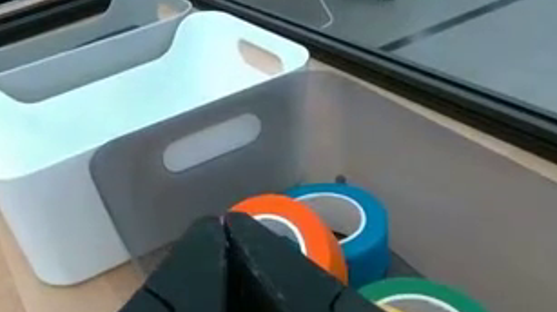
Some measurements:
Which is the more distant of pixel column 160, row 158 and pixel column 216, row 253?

pixel column 160, row 158

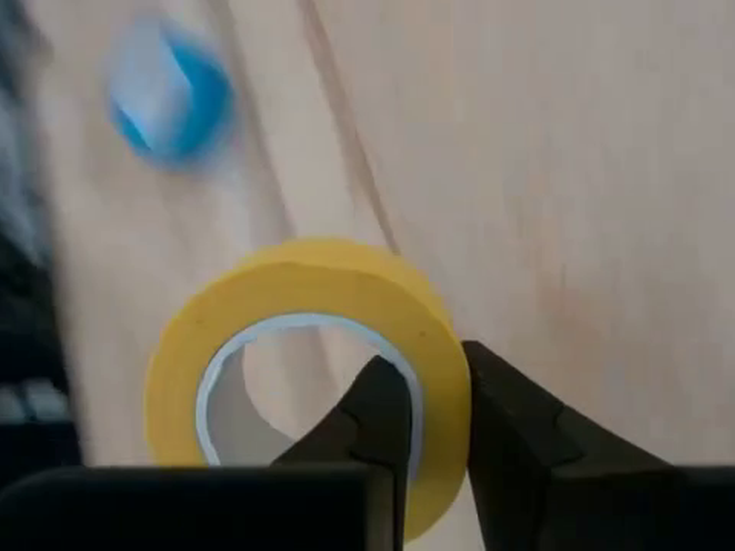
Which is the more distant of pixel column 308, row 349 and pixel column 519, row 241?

pixel column 308, row 349

